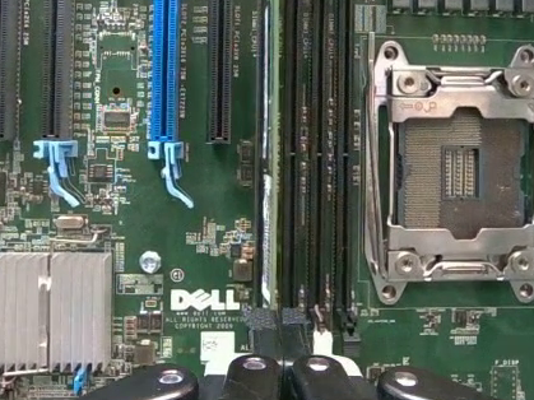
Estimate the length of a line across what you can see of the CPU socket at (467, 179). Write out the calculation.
True span ~ 8.3 cm
Edges: (467, 68), (467, 279)
Apparent span = 279 - 68 = 211 px
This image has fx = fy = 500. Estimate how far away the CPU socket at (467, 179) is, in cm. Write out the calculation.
Depth = focal length * true span / apparent span = 500 * 8.3 / 211 = 19.7 cm
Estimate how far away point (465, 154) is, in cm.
19.8
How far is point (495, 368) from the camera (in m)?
0.200
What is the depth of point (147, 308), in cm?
19.3
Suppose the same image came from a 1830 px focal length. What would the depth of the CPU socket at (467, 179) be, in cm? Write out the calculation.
Depth = focal length * true span / apparent span = 1830 * 8.3 / 211 = 72.0 cm
